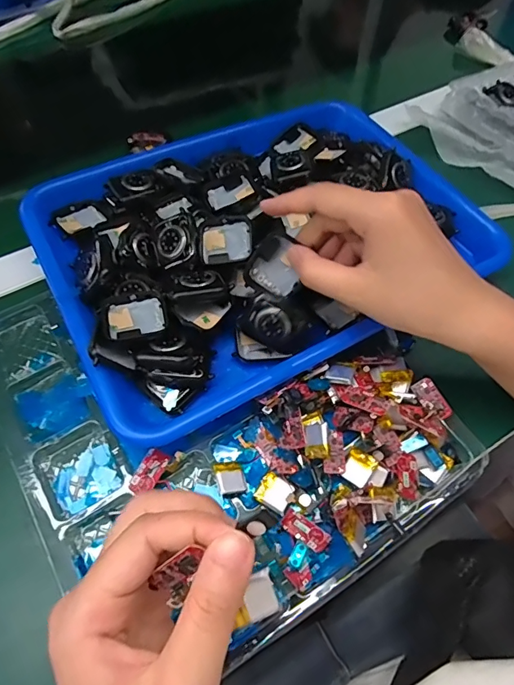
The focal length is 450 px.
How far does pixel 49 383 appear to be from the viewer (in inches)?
12.54

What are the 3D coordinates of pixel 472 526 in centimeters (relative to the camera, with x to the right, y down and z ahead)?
(23.2, 19.8, 48.3)

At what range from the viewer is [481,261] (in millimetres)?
352

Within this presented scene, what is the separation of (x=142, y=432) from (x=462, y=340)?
19.2 centimetres

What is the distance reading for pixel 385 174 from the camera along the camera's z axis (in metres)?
0.377

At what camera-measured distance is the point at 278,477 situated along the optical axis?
0.275m

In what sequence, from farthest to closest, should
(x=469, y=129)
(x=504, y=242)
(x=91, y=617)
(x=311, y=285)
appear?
(x=469, y=129)
(x=504, y=242)
(x=311, y=285)
(x=91, y=617)

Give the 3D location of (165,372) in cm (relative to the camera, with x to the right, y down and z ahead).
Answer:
(-5.9, 1.9, 28.8)

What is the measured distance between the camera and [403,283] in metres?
0.248

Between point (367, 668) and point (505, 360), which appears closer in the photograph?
point (505, 360)

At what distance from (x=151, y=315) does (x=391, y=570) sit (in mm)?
347

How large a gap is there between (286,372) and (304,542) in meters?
0.102

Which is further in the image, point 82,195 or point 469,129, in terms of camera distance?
point 469,129

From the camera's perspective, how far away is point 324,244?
29.4 centimetres

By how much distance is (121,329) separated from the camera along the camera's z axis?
298 mm

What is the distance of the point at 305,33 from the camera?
110.3 centimetres

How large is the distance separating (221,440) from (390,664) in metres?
0.236

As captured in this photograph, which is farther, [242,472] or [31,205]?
[31,205]

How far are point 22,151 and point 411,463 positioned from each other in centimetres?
109.6

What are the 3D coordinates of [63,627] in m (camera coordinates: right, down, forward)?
(-0.068, 0.100, 0.157)

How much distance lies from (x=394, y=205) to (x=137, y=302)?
176 millimetres

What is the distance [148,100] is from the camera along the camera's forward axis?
2.593 feet

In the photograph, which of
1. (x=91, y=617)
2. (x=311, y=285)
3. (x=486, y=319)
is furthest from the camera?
(x=311, y=285)
